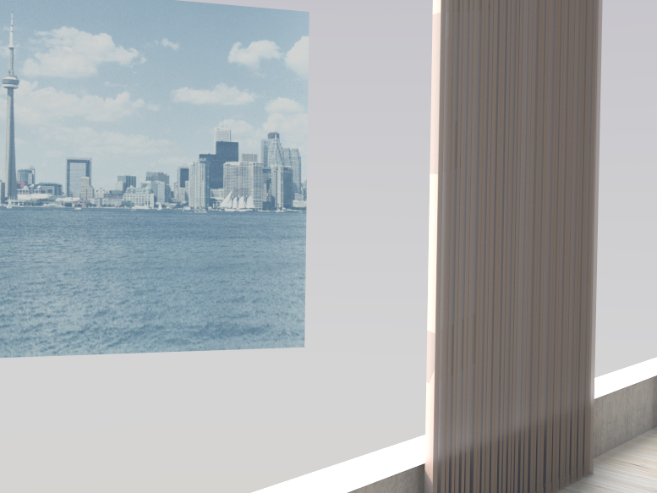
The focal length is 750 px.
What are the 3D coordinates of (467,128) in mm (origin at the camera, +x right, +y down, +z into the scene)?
(440, -373, 2376)

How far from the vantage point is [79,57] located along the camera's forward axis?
29948 mm

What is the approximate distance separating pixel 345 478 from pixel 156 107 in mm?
30208

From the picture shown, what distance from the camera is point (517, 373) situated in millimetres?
2657

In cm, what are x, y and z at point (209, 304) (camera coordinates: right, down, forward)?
(-507, 244, 3188)

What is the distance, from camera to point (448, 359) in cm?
235

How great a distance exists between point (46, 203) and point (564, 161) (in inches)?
1169

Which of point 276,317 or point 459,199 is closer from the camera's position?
point 459,199

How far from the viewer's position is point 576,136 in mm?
2931

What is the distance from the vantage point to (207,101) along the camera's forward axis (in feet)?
103

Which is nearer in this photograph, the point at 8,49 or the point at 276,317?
the point at 8,49

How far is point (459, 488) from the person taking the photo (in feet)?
8.00

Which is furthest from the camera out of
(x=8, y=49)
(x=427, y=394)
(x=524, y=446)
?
(x=8, y=49)

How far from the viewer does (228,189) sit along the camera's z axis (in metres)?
31.9

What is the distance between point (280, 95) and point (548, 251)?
30364 mm

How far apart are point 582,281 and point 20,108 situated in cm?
3010

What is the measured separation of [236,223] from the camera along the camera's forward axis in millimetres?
32055

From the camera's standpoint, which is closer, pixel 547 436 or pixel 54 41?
pixel 547 436

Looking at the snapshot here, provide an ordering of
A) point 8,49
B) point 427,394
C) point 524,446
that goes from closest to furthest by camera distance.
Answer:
point 427,394 → point 524,446 → point 8,49

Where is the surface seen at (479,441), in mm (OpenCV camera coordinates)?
(497, 641, 2490)

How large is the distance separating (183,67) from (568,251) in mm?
30014

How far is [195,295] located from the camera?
31.7 m

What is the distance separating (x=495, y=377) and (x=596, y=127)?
1176 millimetres
